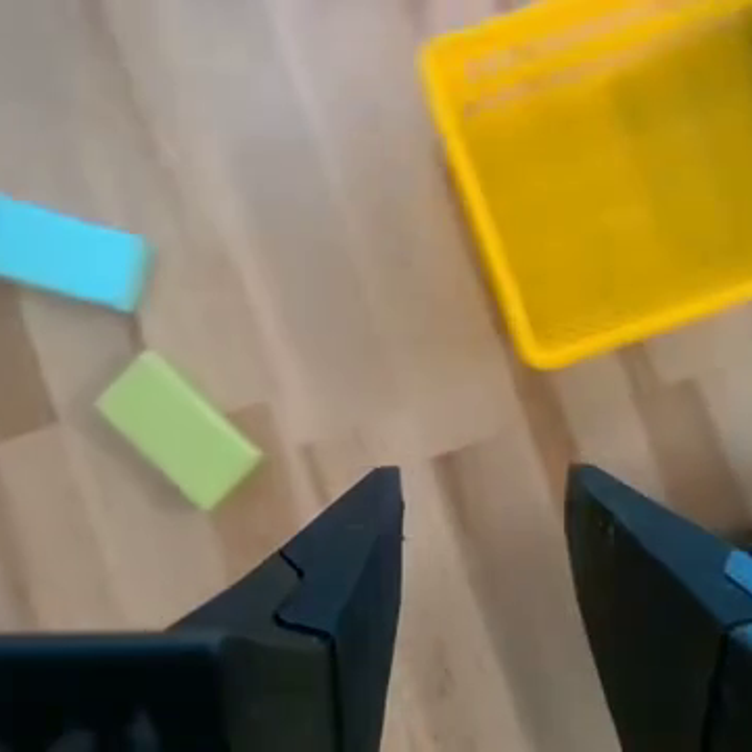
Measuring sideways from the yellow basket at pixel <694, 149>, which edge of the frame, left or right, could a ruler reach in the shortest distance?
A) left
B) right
B)
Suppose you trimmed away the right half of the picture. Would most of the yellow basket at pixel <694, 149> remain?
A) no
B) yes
A)
